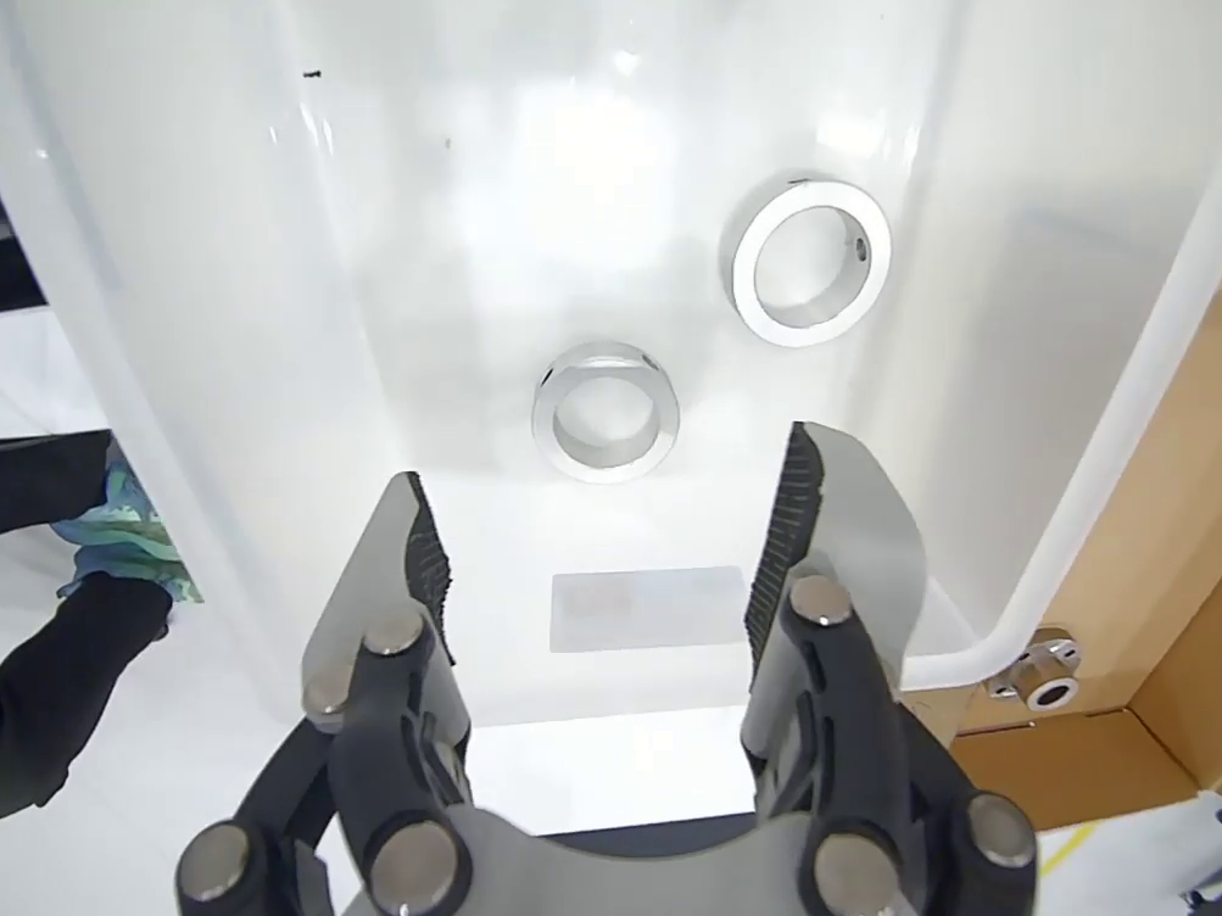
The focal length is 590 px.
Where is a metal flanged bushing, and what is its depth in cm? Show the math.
Location: (589, 454)
Opposite edges: (533, 411), (678, 411)
Size in the image = 678 - 533 = 145 px
Physical size ≈ 4.9 cm
Distance from the camera = focal length · physical size / size in the image = 590 · 4.9 / 145 = 19.9 cm
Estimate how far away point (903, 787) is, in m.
0.066
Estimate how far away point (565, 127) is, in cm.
15.9
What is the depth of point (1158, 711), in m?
0.360
